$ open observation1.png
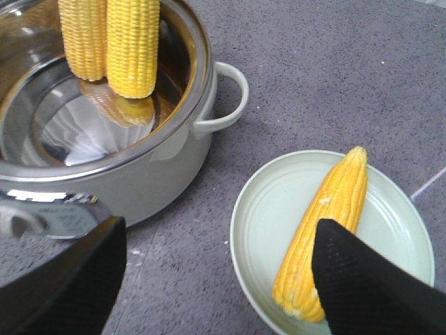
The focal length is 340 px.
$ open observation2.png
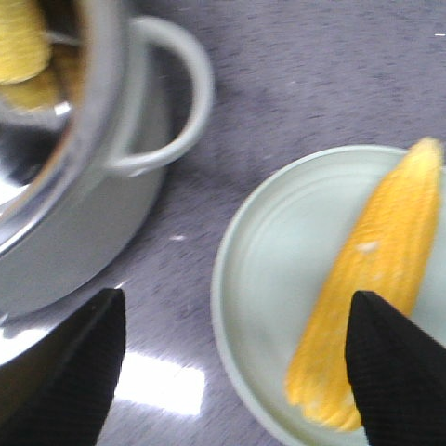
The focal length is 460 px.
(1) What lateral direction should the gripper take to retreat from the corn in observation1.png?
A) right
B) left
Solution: A
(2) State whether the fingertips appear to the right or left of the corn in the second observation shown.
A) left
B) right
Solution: A
